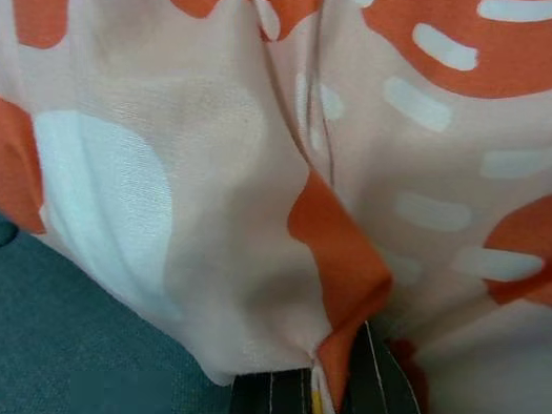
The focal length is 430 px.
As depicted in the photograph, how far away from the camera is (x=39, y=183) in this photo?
8.4 centimetres

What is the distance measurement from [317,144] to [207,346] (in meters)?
0.04

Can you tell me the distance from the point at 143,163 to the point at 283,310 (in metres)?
0.03

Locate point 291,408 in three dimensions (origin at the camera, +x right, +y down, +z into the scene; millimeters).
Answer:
(2, 31, 65)

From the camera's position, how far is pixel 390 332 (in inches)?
3.32

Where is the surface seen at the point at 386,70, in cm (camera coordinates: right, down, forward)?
(2.0, -2.4, 7.8)

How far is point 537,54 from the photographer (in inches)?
2.87

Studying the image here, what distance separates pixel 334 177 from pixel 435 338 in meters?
0.04

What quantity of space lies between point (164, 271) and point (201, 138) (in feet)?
0.07

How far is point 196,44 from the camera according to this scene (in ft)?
0.23

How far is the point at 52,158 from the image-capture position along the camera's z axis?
76mm

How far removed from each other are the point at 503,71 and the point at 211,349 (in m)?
0.07

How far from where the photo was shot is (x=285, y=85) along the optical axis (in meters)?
0.08

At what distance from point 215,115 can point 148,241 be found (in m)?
0.02

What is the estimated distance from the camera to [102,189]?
71 millimetres

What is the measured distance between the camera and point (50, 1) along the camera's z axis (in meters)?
0.08

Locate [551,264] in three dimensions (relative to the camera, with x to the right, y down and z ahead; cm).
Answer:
(4.8, 1.0, 7.4)

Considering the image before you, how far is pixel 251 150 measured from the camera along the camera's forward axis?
65mm
